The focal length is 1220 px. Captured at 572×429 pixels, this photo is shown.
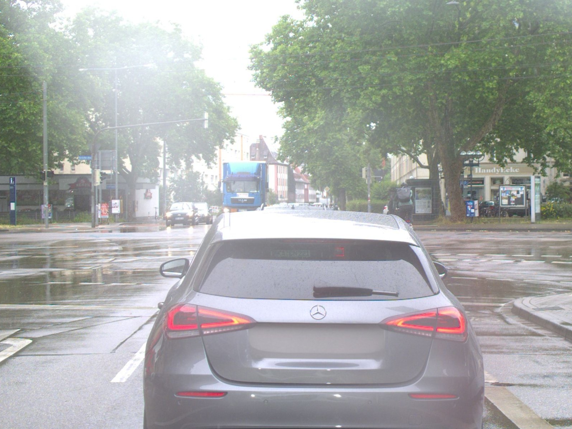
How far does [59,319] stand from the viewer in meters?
5.82

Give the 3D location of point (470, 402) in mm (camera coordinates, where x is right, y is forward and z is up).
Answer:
(868, 5752, -878)

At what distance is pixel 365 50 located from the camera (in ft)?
200

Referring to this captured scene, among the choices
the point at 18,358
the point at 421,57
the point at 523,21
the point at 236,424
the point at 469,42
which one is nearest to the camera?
the point at 236,424

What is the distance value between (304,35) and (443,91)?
9.84m

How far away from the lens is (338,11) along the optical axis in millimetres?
68743

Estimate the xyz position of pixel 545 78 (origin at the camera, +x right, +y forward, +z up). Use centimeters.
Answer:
(1272, 6000, 661)

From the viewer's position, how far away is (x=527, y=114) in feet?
240

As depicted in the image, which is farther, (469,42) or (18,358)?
(469,42)

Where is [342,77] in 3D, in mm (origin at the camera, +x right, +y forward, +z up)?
(2920, 63281, 7045)

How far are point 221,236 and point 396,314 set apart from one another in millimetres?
922

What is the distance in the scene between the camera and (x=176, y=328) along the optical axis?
5.88 meters

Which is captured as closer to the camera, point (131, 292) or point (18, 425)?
point (131, 292)

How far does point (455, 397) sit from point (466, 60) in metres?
54.7

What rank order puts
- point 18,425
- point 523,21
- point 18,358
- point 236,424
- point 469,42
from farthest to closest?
point 469,42
point 523,21
point 18,358
point 18,425
point 236,424

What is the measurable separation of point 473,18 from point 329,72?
1304 centimetres

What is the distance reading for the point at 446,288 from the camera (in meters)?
5.80

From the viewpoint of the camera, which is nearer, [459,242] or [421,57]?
[459,242]

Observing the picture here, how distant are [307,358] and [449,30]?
63.1 metres

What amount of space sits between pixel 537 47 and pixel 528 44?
28.5 ft

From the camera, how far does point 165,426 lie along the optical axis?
18.9 feet

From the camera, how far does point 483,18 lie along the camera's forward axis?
68464mm

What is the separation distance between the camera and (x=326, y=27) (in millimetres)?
66258
